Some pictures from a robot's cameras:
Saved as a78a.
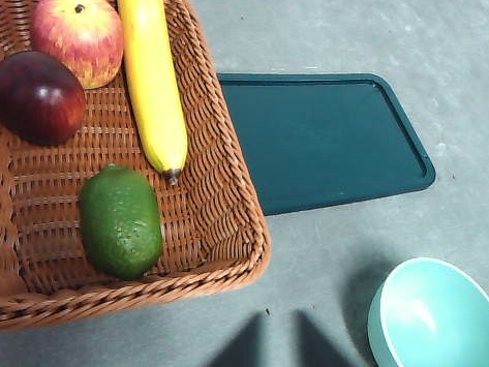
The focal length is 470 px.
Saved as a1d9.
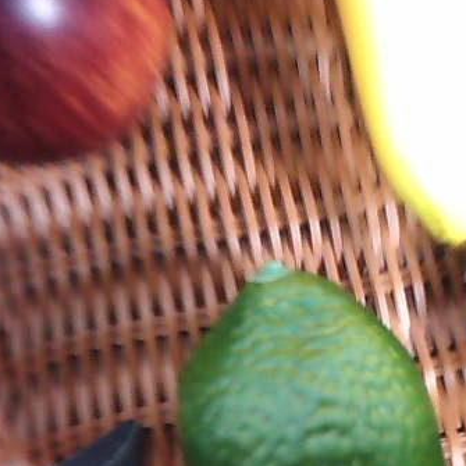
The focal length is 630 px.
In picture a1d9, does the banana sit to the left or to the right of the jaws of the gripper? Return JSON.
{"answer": "right"}
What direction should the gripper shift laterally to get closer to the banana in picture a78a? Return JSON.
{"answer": "left"}
